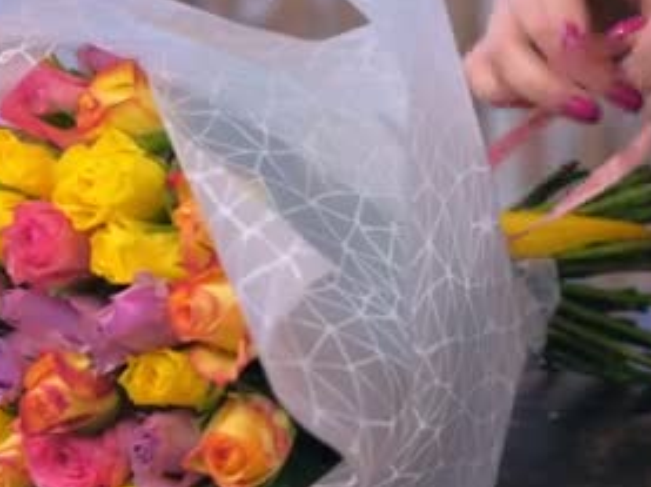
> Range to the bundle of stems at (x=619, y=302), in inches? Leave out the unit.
51
